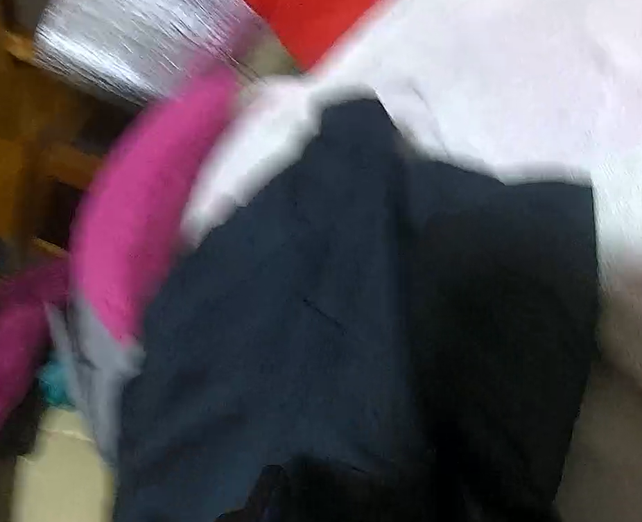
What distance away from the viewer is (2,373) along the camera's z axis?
65.3 cm

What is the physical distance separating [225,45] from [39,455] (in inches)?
37.43

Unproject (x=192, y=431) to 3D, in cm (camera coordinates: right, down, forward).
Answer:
(-6.9, 8.6, 20.3)

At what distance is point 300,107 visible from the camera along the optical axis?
53.5cm

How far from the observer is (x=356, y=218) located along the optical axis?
0.175 metres

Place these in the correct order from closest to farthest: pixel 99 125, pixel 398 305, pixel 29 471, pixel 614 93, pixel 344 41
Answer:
pixel 398 305 → pixel 614 93 → pixel 344 41 → pixel 29 471 → pixel 99 125

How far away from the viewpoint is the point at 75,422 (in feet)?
2.392

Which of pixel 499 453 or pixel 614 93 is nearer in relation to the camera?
pixel 499 453

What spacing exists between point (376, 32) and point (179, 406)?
17.80 inches

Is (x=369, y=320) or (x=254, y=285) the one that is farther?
(x=254, y=285)

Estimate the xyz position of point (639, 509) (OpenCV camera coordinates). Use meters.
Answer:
(0.085, 0.061, 0.075)

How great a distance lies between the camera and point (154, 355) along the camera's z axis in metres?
0.287

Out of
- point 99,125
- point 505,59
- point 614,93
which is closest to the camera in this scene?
point 614,93

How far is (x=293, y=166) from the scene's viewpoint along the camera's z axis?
0.814 feet

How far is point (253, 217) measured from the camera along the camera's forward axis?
26.0 cm

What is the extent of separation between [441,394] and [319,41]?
61.9cm

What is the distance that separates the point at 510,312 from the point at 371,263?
5.2cm

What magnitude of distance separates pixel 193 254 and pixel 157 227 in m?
0.291

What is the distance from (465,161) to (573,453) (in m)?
0.156

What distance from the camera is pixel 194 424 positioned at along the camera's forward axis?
204mm

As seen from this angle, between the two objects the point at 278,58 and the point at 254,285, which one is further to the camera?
the point at 278,58

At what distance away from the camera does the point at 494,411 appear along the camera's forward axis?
0.101 m

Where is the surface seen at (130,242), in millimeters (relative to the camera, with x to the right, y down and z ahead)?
(-255, -35, 535)
